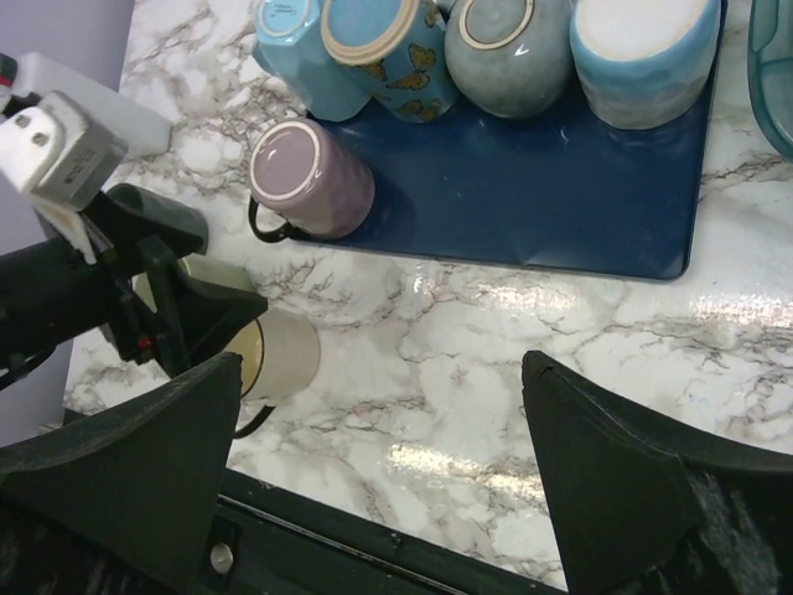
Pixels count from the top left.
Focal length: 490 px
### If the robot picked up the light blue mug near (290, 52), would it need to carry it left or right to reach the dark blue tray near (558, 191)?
right

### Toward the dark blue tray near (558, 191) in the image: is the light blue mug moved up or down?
down

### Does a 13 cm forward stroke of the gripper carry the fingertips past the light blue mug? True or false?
false

